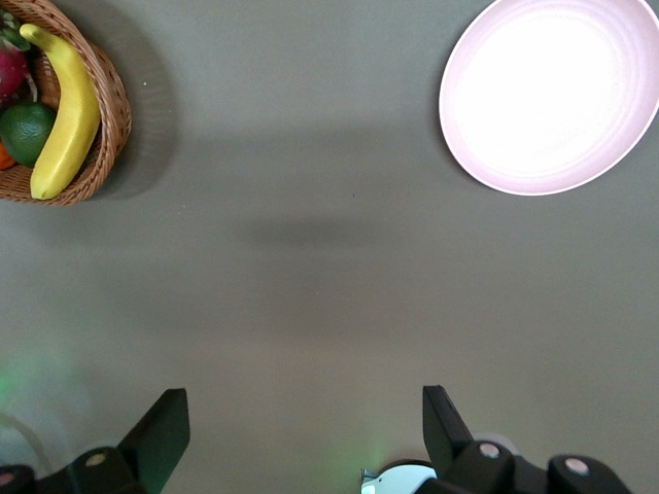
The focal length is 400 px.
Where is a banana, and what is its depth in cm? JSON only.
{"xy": [64, 114], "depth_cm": 45.7}
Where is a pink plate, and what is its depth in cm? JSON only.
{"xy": [550, 93], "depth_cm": 38.9}
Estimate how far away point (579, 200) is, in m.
0.43
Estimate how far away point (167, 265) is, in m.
0.58
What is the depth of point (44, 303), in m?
0.66
